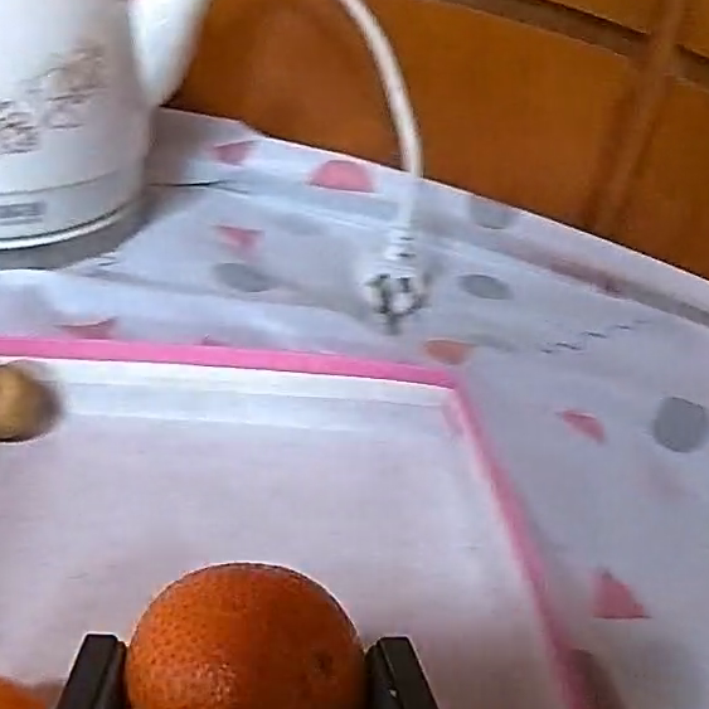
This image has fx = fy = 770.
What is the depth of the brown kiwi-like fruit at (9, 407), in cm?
27.3
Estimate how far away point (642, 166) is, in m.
0.419
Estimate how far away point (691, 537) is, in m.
0.290
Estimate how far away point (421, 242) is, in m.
0.445
